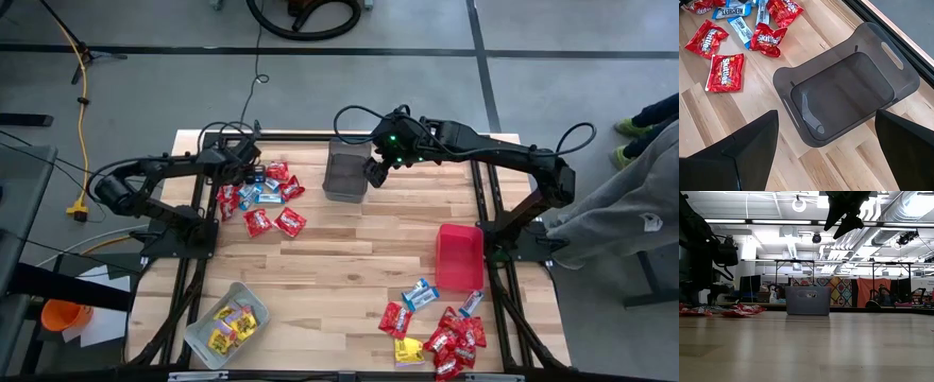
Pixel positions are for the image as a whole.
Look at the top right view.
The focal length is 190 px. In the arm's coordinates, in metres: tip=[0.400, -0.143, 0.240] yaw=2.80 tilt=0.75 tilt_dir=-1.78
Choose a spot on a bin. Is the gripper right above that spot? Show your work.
Bin: at (846, 94)
Going straight down, the gripper lands at: (834, 146)
Gap right in the picture ≈ 0.027 m
Gap up in the picture ≈ 0.095 m
Picture right, in the arm's axes = (cos(yaw), sin(yaw)) = (cos(2.80), sin(2.80)) = (-0.942, 0.335)
Picture up, in the arm's axes = (-sin(yaw), cos(yaw)) = (-0.335, -0.942)
Move = gap right · picture right + gap up · picture up = 0.027 · (-0.942, 0.335) + 0.095 · (-0.335, -0.942) = (-0.057, -0.080) m
Goal = tip + move = (0.400, -0.143) + (-0.057, -0.080) = (0.343, -0.223) m
Distance to move = √((-0.057)² + (-0.080)²) = 0.098 m
Lined up (within 0.02 m)? 0.098 ≥ 0.02, so no
